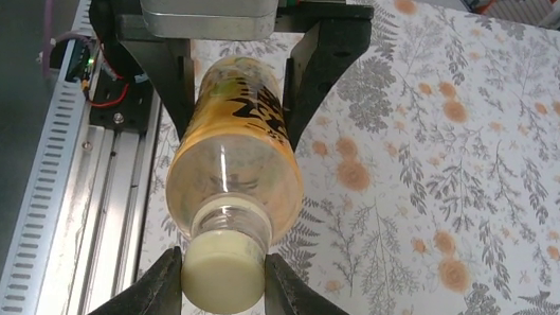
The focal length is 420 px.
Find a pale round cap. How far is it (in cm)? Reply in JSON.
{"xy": [223, 265], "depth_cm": 13.5}
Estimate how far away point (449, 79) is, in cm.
65.1
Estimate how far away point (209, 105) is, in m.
0.203
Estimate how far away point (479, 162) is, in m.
0.592
